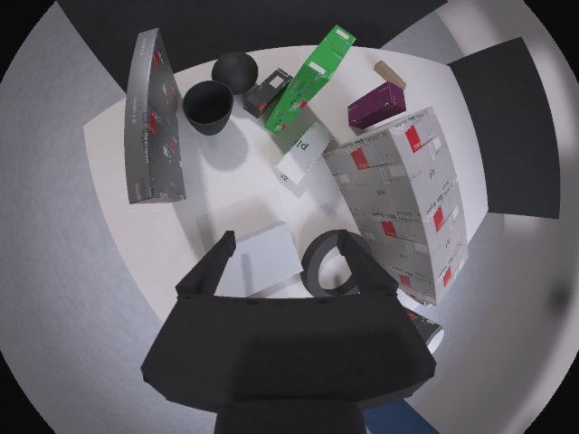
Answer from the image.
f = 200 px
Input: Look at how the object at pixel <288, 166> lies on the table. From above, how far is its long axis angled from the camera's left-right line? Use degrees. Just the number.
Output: 52
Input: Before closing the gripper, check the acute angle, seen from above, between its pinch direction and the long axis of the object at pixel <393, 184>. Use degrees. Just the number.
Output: 59
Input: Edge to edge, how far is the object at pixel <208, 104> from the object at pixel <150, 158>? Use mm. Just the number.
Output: 15
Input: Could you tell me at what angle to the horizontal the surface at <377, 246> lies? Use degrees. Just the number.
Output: 90
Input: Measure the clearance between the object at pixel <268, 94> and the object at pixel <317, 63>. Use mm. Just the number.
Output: 4
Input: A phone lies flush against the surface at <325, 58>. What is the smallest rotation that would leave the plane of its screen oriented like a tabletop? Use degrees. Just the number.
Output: 0
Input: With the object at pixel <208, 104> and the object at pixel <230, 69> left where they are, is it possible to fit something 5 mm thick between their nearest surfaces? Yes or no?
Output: yes
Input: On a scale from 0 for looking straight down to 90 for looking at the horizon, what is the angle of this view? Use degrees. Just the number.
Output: 19
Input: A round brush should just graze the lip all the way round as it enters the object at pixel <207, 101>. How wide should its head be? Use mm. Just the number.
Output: 50
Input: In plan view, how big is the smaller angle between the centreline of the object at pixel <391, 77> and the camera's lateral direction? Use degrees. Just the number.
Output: 28
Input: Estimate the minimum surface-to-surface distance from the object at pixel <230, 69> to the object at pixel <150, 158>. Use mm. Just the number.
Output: 46
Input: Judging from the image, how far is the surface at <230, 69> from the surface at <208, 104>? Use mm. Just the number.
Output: 55
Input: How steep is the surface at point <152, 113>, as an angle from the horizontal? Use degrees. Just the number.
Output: 89
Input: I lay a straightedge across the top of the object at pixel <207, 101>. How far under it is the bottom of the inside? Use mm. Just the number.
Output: 51
